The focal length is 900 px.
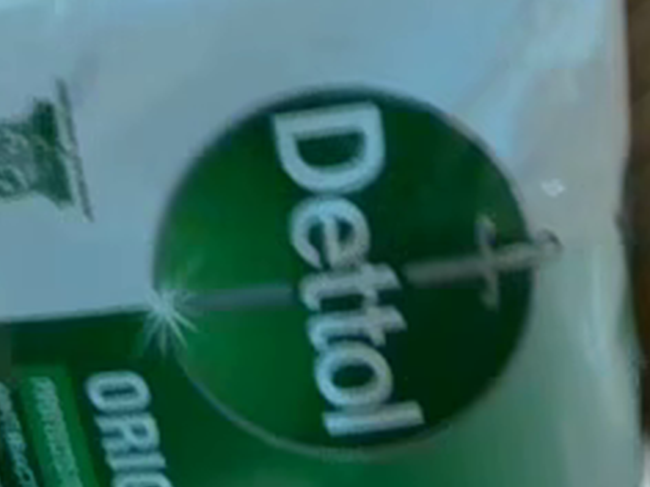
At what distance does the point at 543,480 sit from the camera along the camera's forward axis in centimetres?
7.2

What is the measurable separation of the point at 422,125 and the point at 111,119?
0.02 m

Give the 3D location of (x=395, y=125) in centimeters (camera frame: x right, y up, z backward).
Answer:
(0.5, 0.8, -6.2)

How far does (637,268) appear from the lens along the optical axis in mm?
94

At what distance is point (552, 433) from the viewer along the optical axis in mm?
71

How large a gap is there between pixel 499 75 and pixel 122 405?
0.125ft

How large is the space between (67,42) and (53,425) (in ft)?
0.10

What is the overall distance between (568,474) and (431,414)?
0.043 ft

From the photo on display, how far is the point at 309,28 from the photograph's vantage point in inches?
2.36

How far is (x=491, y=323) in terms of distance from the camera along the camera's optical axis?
6.7cm

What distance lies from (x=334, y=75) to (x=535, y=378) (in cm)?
2.8

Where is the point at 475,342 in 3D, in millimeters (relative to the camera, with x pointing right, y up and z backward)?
(12, -8, -68)

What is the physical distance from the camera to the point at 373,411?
0.07 metres

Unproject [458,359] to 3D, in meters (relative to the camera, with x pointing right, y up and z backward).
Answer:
(0.010, -0.009, -0.068)

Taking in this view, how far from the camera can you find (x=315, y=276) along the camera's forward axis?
0.216ft

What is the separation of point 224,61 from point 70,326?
0.077 ft

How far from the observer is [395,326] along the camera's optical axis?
0.220ft

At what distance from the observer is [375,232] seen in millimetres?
65
